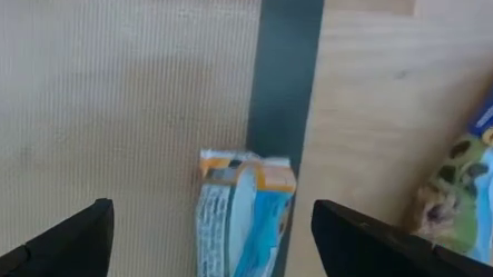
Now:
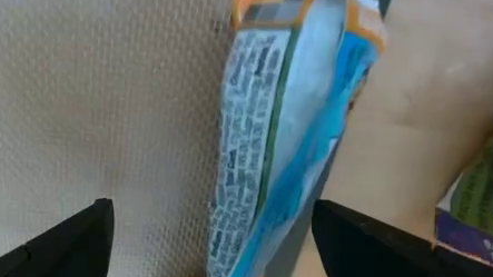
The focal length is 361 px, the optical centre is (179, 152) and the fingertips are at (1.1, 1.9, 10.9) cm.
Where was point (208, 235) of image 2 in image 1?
out of view
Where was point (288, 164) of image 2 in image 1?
[236, 268]
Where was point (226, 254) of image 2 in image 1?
out of view
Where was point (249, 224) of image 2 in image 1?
out of view
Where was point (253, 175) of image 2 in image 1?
[219, 276]
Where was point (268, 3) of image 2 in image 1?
[219, 168]
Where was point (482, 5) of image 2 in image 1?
[363, 152]
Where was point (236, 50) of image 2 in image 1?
[202, 197]
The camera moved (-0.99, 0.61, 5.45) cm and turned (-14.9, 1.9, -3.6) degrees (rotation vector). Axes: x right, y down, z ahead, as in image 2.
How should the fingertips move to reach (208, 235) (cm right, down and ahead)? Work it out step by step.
Match in image 1: out of view, so can't triangulate
Depth by eye ≈ 10.8 cm
Right of the camera = (x - centre x) · depth / focal length = (208 - 179) · 10.8 / 361 = 0.9 cm
Down from the camera = (y - centre y) · depth / focal length = (235 - 152) · 10.8 / 361 = 2.5 cm
From the fingertips = (right, down, depth) - fingertips = (0.9, 2.5, 10.8) - (1.1, 1.9, 10.9) = (-0.2, 0.6, -0.1) cm
Would the fingertips close on that exact spot? yes
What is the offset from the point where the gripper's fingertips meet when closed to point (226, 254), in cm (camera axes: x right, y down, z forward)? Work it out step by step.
Match in image 1: out of view, so can't triangulate
Depth by eye ≈ 10.6 cm
Right of the camera = (x - centre x) · depth / focal length = (226 - 179) · 10.6 / 361 = 1.4 cm
Down from the camera = (y - centre y) · depth / focal length = (254 - 152) · 10.6 / 361 = 3.0 cm
From the fingertips = (right, down, depth) - fingertips = (1.4, 3.0, 10.6) - (1.1, 1.9, 10.9) = (0.3, 1.1, -0.3) cm
Would the fingertips close on that exact spot? yes
